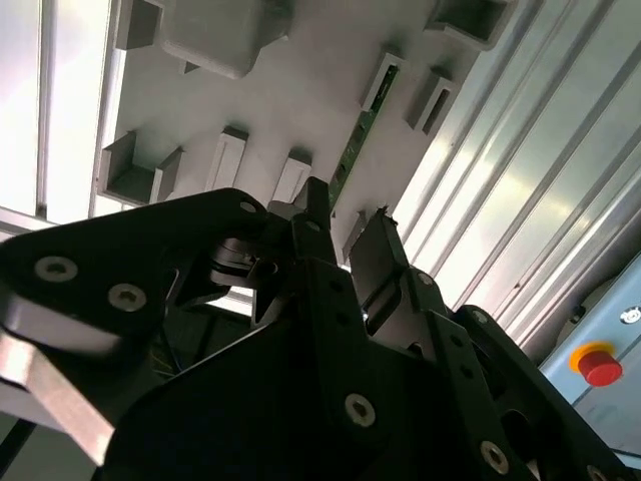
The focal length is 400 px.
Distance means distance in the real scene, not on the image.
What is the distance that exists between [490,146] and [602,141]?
0.08 meters

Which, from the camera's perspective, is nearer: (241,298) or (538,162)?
(538,162)

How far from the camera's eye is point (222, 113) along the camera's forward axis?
0.875 feet

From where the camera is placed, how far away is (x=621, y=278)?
305 mm

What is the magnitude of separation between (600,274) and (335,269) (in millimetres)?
345

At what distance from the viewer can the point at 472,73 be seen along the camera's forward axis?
0.858 ft

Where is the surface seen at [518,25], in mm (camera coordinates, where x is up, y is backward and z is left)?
(134, -247, -126)

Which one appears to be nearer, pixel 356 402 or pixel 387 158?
pixel 356 402

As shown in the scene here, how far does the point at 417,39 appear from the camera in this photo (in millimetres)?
245

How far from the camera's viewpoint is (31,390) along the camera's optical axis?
6.7cm

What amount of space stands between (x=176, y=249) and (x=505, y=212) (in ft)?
0.95

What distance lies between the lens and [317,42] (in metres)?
0.24

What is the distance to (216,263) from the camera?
104mm

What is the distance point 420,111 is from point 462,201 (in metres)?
0.09

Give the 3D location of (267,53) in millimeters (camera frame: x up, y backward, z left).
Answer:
(116, -248, 32)

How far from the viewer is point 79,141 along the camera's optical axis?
28.5cm

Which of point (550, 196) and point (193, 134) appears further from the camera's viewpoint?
point (550, 196)

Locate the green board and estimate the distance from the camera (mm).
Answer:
(353, 149), 275 mm
